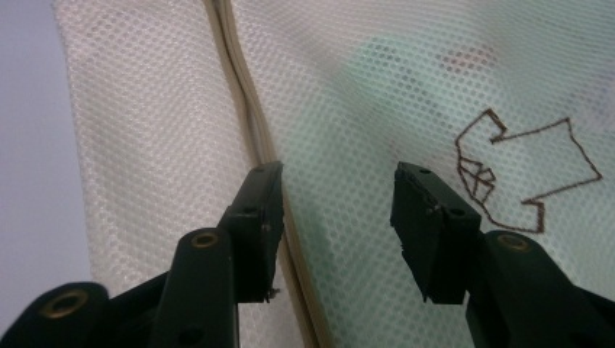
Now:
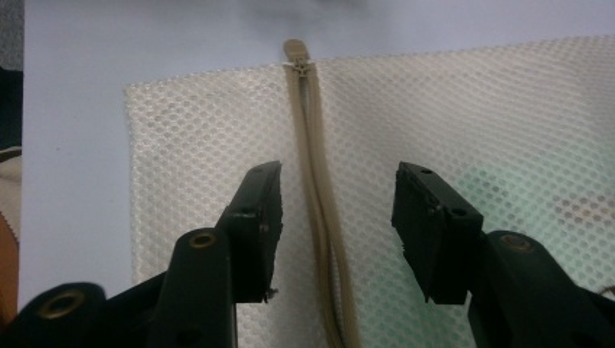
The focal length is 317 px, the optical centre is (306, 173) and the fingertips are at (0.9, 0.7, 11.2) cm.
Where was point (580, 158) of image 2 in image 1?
[462, 23]
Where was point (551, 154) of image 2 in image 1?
[438, 23]
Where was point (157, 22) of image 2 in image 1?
out of view
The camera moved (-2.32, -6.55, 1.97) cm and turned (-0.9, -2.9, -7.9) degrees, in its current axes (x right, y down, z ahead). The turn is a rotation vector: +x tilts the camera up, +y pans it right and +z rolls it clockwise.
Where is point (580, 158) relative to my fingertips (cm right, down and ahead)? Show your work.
In image 1: (462, 23)
Lens distortion: small
Without the rotation = (462, 23) rotated by (0.9, 2.9, 7.9) degrees = (504, 37)
Parallax in y = 37 - 158 = -121 px
Pixels from centre = 37 - 173 = -136 px
Depth = (focal length × move down - pixels from centre × move ahead) / parallax = (317 × (-6.55) - (-136) × 1.97) / (-121) = (-2076.35 - (-267.92)) / (-121) = -1808.43 / (-121) = 14.9 cm
Right of the camera = (x - centre x) × depth / focal length = (580 - 306) × 14.9 / 317 = 12.9 cm
Down from the camera = (y - centre y) × depth / focal length = (158 - 173) × 14.9 / 317 = -0.7 cm
Offset = (right, down, depth) - fingertips = (12.9, -0.7, 14.9) - (0.9, 0.7, 11.2) = (12.0, -1.4, 3.7) cm
If I closed now, would that point be between the fingertips? no
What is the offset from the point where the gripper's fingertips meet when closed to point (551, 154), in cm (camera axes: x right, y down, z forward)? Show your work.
In image 1: (438, 23)
Lens distortion: small
Without the rotation = (438, 23) rotated by (0.9, 2.9, 7.9) degrees = (479, 34)
Parallax in y = 34 - 154 = -120 px
Pixels from centre = 34 - 173 = -139 px
Depth = (focal length × move down - pixels from centre × move ahead) / parallax = (317 × (-6.55) - (-139) × 1.97) / (-120) = (-2076.35 - (-273.83)) / (-120) = -1802.52 / (-120) = 15.0 cm
Right of the camera = (x - centre x) × depth / focal length = (551 - 306) × 15.0 / 317 = 11.6 cm
Down from the camera = (y - centre y) × depth / focal length = (154 - 173) × 15.0 / 317 = -0.9 cm
Offset = (right, down, depth) - fingertips = (11.6, -0.9, 15.0) - (0.9, 0.7, 11.2) = (10.7, -1.6, 3.8) cm
If I closed now, would that point be between the fingertips? no
